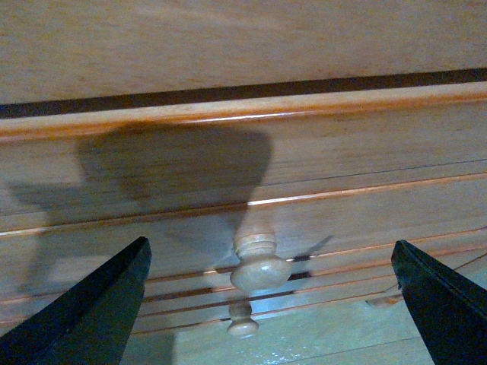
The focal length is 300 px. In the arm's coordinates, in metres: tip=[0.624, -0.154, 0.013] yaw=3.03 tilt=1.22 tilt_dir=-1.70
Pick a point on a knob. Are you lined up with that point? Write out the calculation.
Knob: pixel (260, 269)
Where the gripper would land, going straight down: (269, 250)
Gap right in the picture ≈ -0.002 m
Gap up in the picture ≈ -0.001 m
Picture right, in the arm's axes = (cos(yaw), sin(yaw)) = (cos(3.03), sin(3.03)) = (-0.994, 0.111)
Picture up, in the arm's axes = (-sin(yaw), cos(yaw)) = (-0.111, -0.994)
Move = gap right * picture right + gap up * picture up = -0.002 * (-0.994, 0.111) + (-0.001) * (-0.111, -0.994) = (0.002, 0.001) m
Target = tip + move = (0.624, -0.154) + (0.002, 0.001) = (0.626, -0.153) m
Length of the move = sqrt(0.002^2 + 0.001^2) = 0.002 m
Lined up (within 0.02 m)? 0.002 < 0.02, so yes
